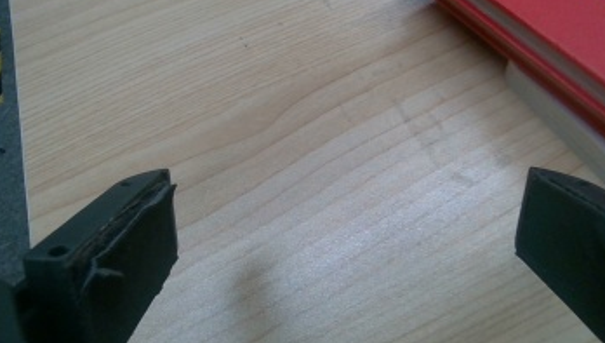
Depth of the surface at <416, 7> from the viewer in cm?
16.5 centimeters
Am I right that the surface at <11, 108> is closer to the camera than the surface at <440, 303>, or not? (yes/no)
no
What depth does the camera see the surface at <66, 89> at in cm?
17.5 centimeters
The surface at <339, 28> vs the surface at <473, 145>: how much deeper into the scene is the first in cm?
3.2 centimeters
